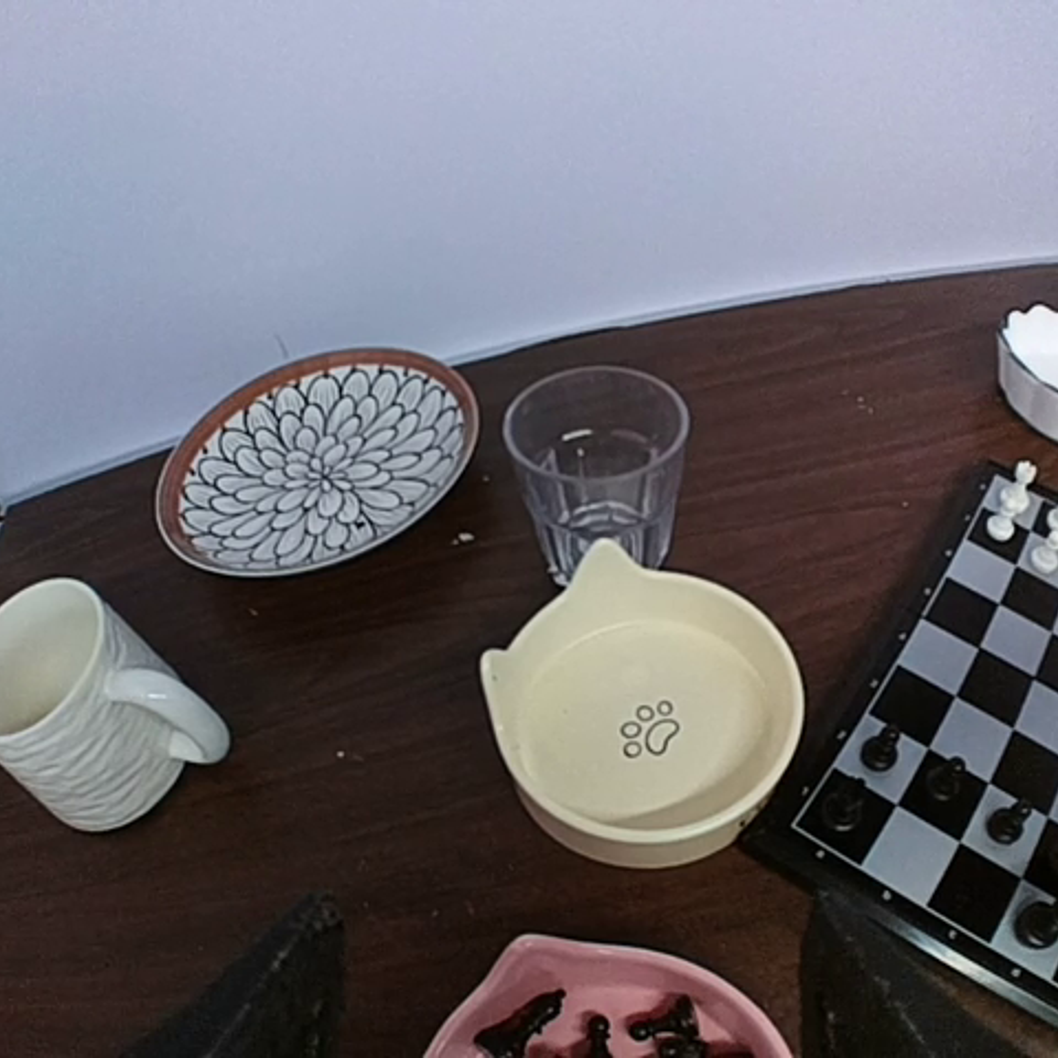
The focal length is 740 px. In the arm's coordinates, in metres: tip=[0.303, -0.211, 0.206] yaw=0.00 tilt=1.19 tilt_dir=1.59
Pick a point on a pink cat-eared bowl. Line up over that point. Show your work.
Pink cat-eared bowl: at (618, 981)
Spot straight below the gripper: (606, 1054)
Error right in the picture ≈ 0.005 m
Error up in the picture ≈ 0.026 m
Picture right, in the arm's axes = (cos(yaw), sin(yaw)) = (cos(0.00), sin(0.00)) = (1.000, 0.000)
Picture up, in the arm's axes = (-sin(yaw), cos(yaw)) = (0.000, 1.000)
Move = error right × picture right + error up × picture up = 0.005 × (1.000, 0.000) + 0.026 × (0.000, 1.000) = (0.005, 0.026) m
Target = tip + move = (0.303, -0.211) + (0.005, 0.026) = (0.308, -0.185) m
Length of the move = √(0.005² + 0.026²) = 0.026 m
Lined up before the move (within 0.02 m)? 0.026 ≥ 0.02, so no
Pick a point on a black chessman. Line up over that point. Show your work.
Black chessman: at (1039, 926)
Spot straight below the gripper: (606, 1054)
Error right in the picture ≈ 0.168 m
Error up in the picture ≈ 0.023 m
Picture right, in the arm's axes = (cos(yaw), sin(yaw)) = (cos(0.00), sin(0.00)) = (1.000, 0.000)
Picture up, in the arm's axes = (-sin(yaw), cos(yaw)) = (0.000, 1.000)
Move = error right × picture right + error up × picture up = 0.168 × (1.000, 0.000) + 0.023 × (0.000, 1.000) = (0.168, 0.023) m
Target = tip + move = (0.303, -0.211) + (0.168, 0.023) = (0.471, -0.188) m
Length of the move = √(0.168² + 0.023²) = 0.170 m
Lined up before the move (within 0.02 m)? 0.170 ≥ 0.02, so no
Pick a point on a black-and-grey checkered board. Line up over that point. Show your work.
Black-and-grey checkered board: at (990, 677)
Spot straight below the gripper: (606, 1054)
Error right in the picture ≈ 0.184 m
Error up in the picture ≈ 0.143 m
Picture right, in the arm's axes = (cos(yaw), sin(yaw)) = (cos(0.00), sin(0.00)) = (1.000, 0.000)
Picture up, in the arm's axes = (-sin(yaw), cos(yaw)) = (0.000, 1.000)
Move = error right × picture right + error up × picture up = 0.184 × (1.000, 0.000) + 0.143 × (0.000, 1.000) = (0.184, 0.143) m
Target = tip + move = (0.303, -0.211) + (0.184, 0.143) = (0.487, -0.068) m
Length of the move = √(0.184² + 0.143²) = 0.233 m
Lined up before the move (within 0.02 m)? 0.233 ≥ 0.02, so no
